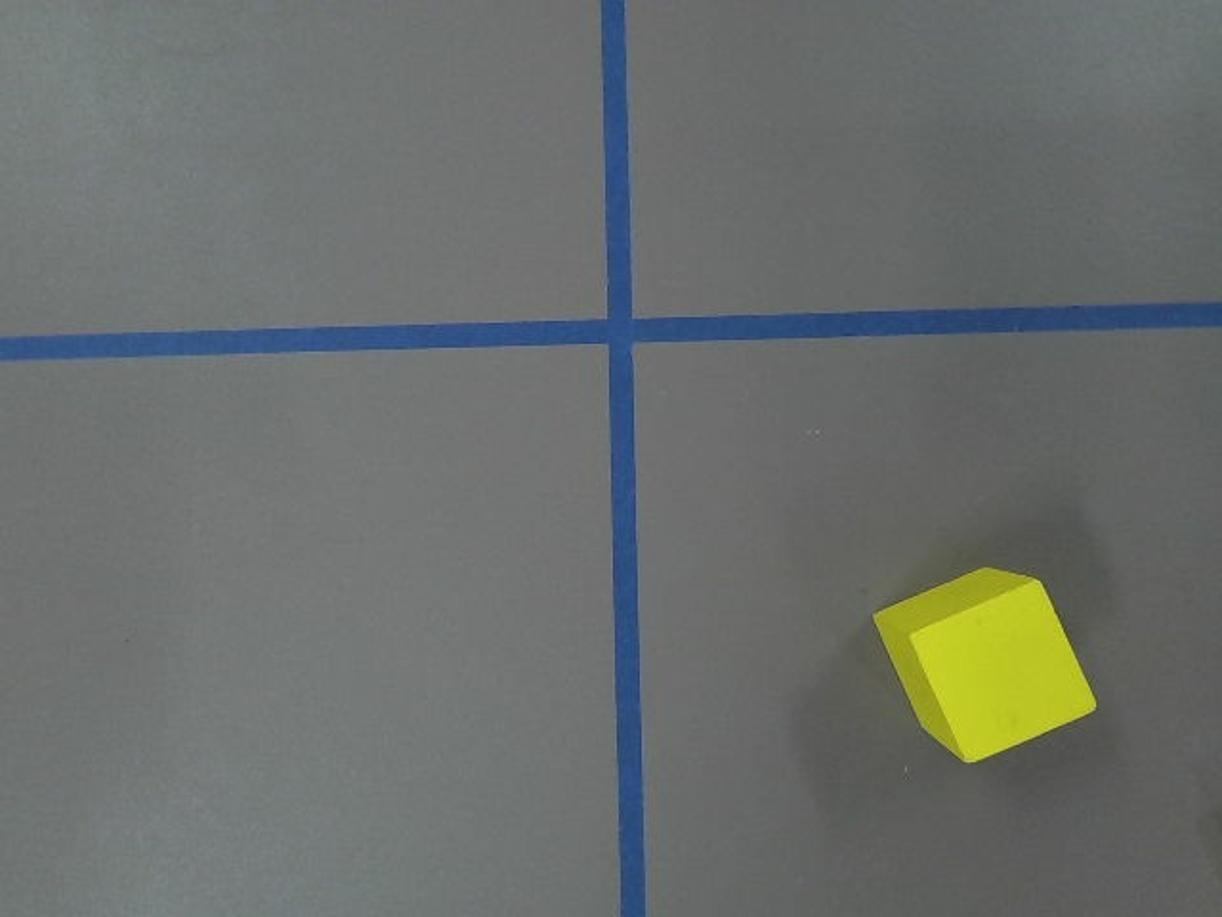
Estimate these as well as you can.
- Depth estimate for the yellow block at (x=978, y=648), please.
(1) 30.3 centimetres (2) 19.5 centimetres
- 1
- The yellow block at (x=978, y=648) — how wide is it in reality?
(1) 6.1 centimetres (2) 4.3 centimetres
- 1
